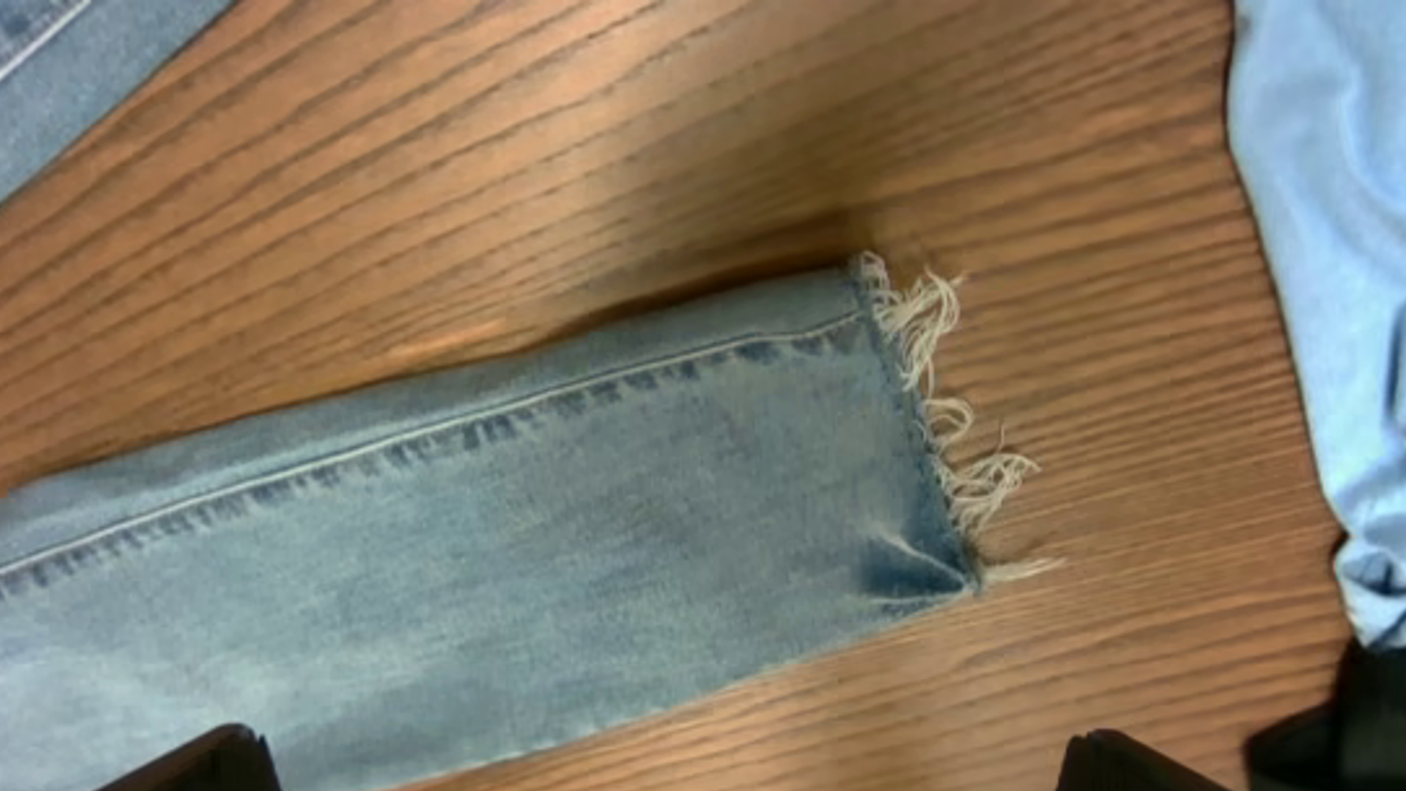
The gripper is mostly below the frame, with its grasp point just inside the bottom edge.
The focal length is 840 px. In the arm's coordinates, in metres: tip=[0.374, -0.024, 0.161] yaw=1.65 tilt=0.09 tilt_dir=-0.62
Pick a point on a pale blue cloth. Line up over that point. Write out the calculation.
Pale blue cloth: pixel (1365, 76)
Going straight down, the gripper lands at: (703, 305)
Offset right in the image ≈ 0.156 m
Offset up in the image ≈ 0.063 m
Image right, in the arm's axes = (cos(yaw), sin(yaw)) = (cos(1.65), sin(1.65)) = (-0.079, 0.997)
Image up, in the arm's axes = (-sin(yaw), cos(yaw)) = (-0.997, -0.079)
Move = offset right × image right + offset up × image up = 0.156 × (-0.079, 0.997) + 0.063 × (-0.997, -0.079) = (-0.075, 0.151) m
New position = tip + move = (0.374, -0.024) + (-0.075, 0.151) = (0.299, 0.127) m
Distance to move = √((-0.075)² + 0.151²) = 0.169 m
Already lined up (within 0.02 m)? 0.169 ≥ 0.02, so no
